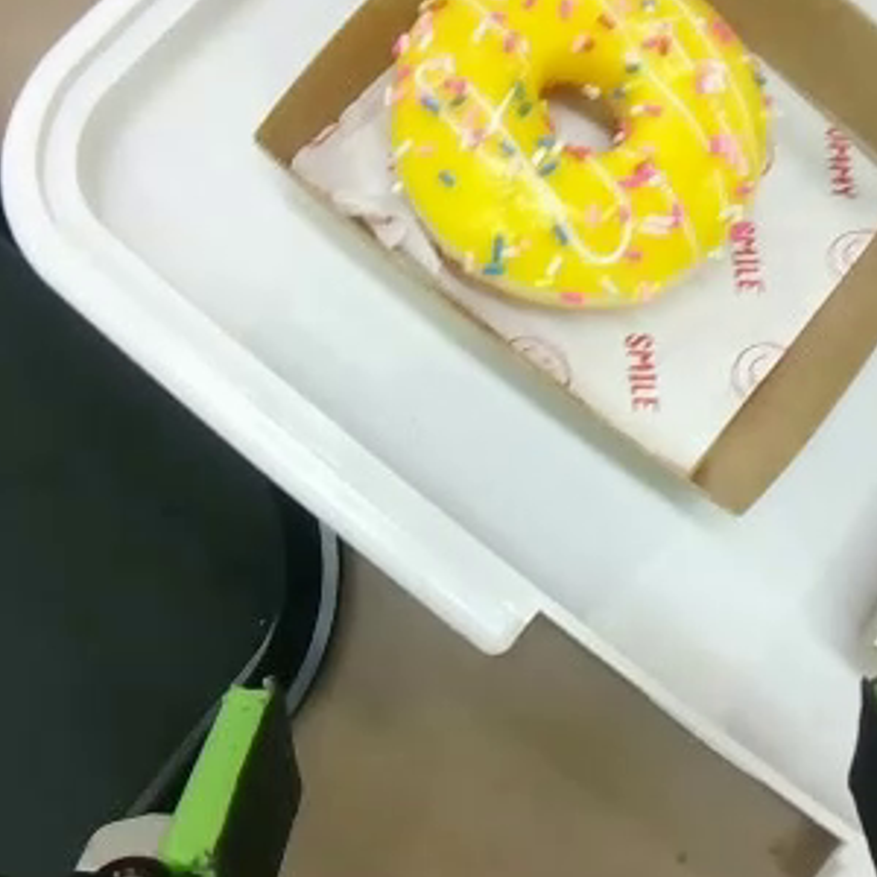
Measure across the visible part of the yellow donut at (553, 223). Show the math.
True span ≈ 9.2 cm
Edge pixels: (393, 125), (767, 125)
Span in the image = 767 - 393 = 374 px
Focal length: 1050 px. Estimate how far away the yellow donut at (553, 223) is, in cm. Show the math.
Depth = focal length × true span / span in the image = 1050 × 9.2 / 374 = 25.8 cm
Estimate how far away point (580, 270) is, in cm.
23.9
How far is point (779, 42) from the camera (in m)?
0.28
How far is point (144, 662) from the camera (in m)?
0.24
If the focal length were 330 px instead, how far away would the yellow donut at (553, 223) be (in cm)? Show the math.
Depth = focal length × true span / span in the image = 330 × 9.2 / 374 = 8.1 cm
